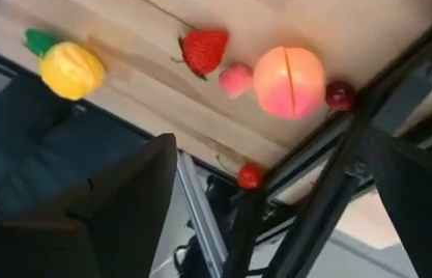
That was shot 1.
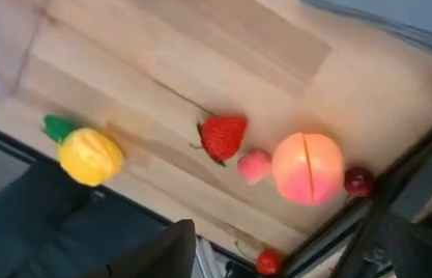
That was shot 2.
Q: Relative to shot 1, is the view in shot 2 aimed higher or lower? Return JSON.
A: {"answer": "higher"}
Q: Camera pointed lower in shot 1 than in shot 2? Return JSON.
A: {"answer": "yes"}
